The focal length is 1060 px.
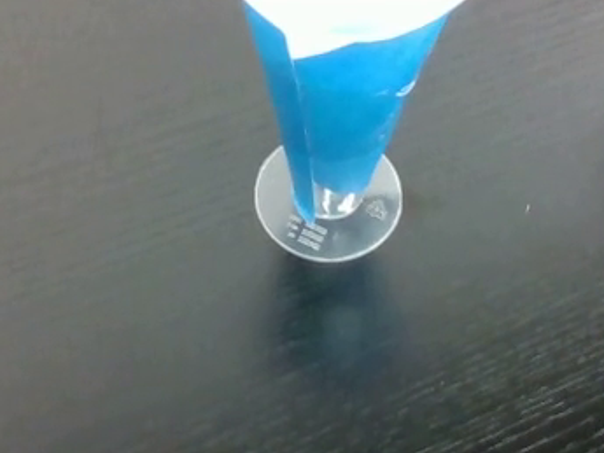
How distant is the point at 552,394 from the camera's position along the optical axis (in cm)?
35.5

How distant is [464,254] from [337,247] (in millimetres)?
46

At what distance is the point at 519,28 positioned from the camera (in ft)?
1.411

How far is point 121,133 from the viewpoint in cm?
40.3

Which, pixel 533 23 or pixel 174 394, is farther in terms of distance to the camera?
pixel 533 23

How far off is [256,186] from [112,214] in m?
0.053

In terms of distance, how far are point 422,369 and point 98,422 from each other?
0.358 ft

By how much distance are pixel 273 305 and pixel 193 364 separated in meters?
0.035

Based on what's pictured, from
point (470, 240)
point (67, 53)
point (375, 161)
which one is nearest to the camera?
point (375, 161)

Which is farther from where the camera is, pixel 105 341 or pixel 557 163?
pixel 557 163

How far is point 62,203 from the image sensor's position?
1.272 ft

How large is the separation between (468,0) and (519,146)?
7.1cm

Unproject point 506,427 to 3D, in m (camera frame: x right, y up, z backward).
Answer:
(0.068, -0.067, -0.349)

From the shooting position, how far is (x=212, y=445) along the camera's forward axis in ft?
1.132

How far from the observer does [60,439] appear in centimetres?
34.6

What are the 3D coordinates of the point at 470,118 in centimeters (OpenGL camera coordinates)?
(6.4, 4.2, -40.9)

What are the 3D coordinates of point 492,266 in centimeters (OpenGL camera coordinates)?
(6.8, -1.4, -37.8)

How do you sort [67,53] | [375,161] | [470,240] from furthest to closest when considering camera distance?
1. [67,53]
2. [470,240]
3. [375,161]

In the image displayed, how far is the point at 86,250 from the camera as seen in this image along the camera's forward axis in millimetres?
379

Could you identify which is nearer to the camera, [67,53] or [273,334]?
[273,334]

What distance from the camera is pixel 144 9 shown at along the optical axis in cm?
43.2

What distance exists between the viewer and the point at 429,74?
0.419m

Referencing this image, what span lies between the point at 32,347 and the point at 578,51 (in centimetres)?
23.7
